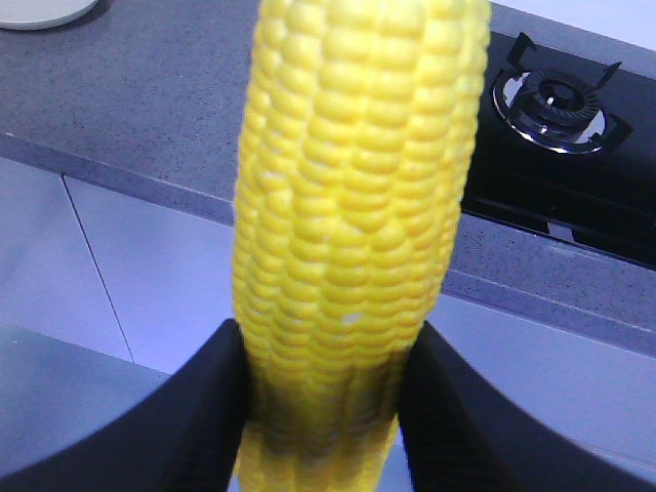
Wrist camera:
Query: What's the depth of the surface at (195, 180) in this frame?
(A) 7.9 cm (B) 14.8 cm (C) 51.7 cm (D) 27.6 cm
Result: (C) 51.7 cm
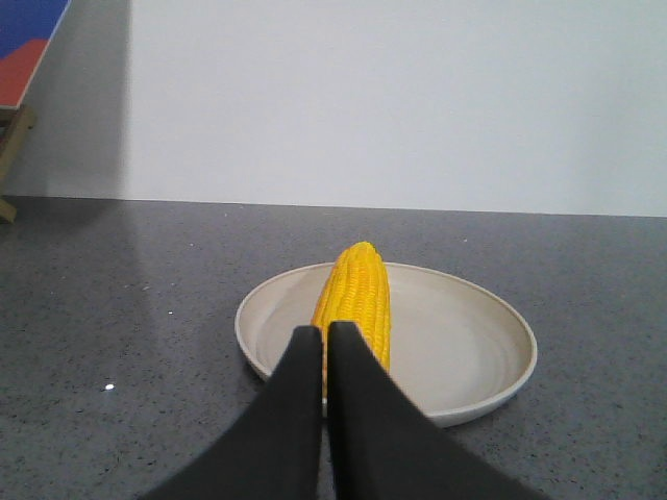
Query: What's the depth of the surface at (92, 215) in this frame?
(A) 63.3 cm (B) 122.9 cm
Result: (A) 63.3 cm
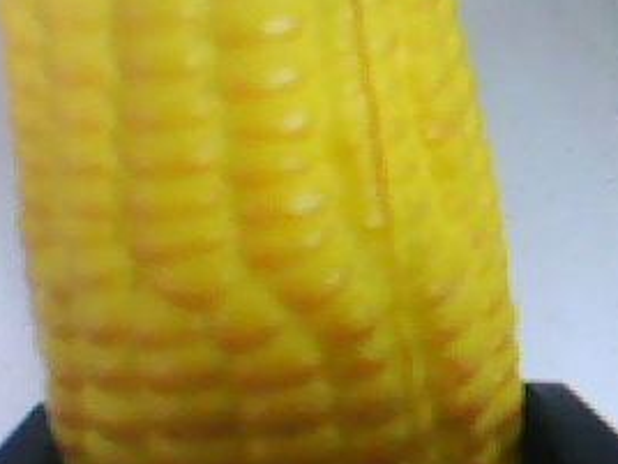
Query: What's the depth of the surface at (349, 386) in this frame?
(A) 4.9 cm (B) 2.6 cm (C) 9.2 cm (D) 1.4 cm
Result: (C) 9.2 cm
